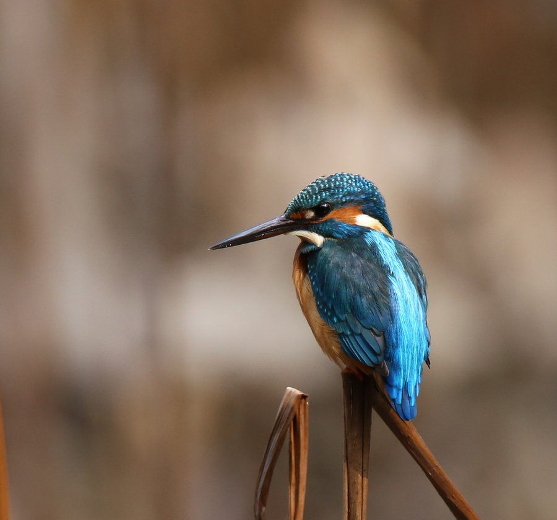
**Question:** Planning a pinch grasp on the kingfisher located at [356, 282]: how wide is it?
**Answer:** roughly 4.9 centimetres

**Question:** Estimate the camera's range to the kingfisher located at [356, 282].
**Answer:** roughly 37.7 centimetres

